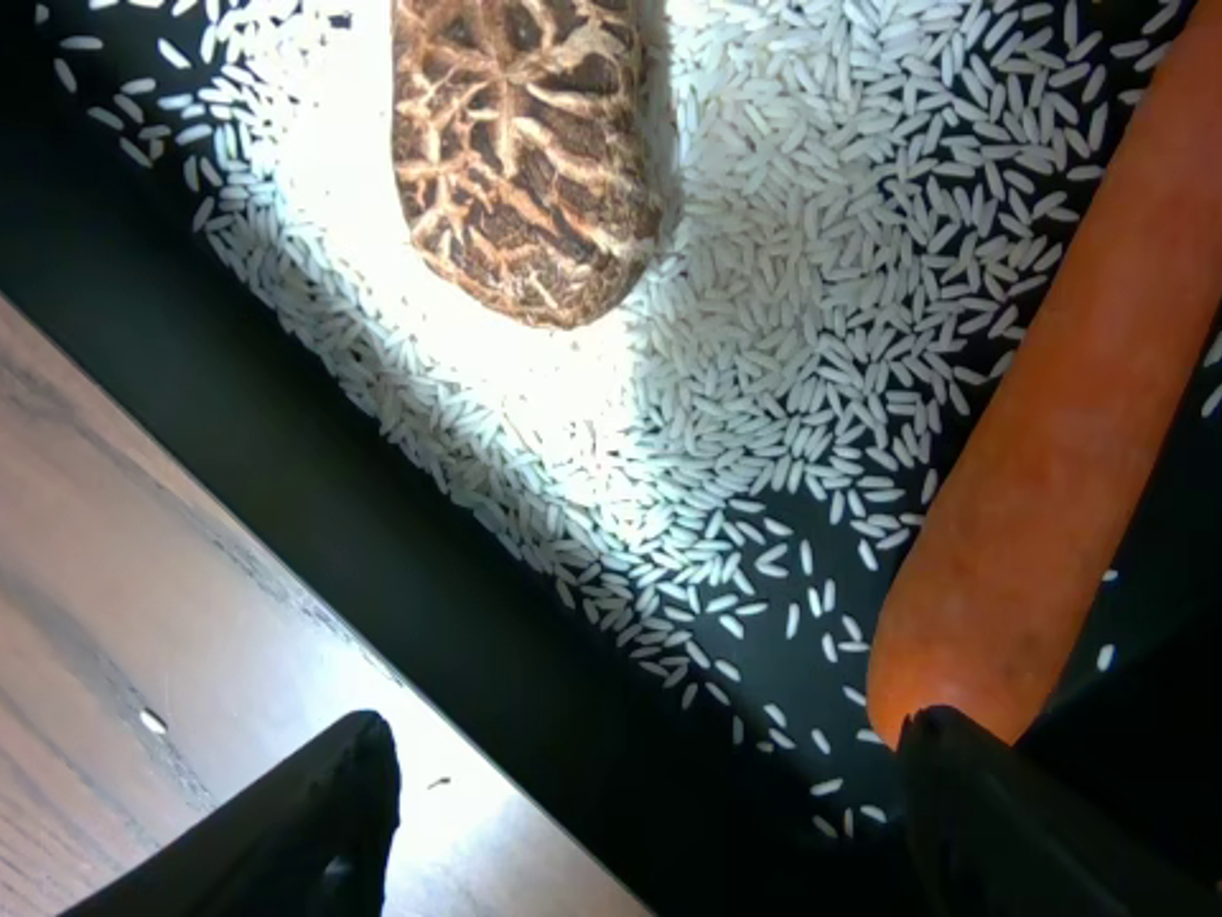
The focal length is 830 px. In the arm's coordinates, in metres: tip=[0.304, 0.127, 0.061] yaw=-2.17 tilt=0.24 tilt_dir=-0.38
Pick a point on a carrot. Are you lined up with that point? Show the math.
Carrot: pixel (1004, 569)
Where the gripper would land: (664, 553)
Gap right in the picture: about 0.055 m
Gap up in the picture: about 0.008 m
Picture right, in the arm's axes = (cos(yaw), sin(yaw)) = (cos(-2.17), sin(-2.17)) = (-0.564, -0.826)
Picture up, in the arm's axes = (-sin(yaw), cos(yaw)) = (0.826, -0.564)
Move = gap right * picture right + gap up * picture up = 0.055 * (-0.564, -0.826) + 0.008 * (0.826, -0.564) = (-0.024, -0.050) m
Goal = tip + move = (0.304, 0.127) + (-0.024, -0.050) = (0.280, 0.077) m
Length of the move = sqrt((-0.024)^2 + (-0.050)^2) = 0.055 m
Lined up (within 0.02 m)? 0.055 >= 0.02, so no
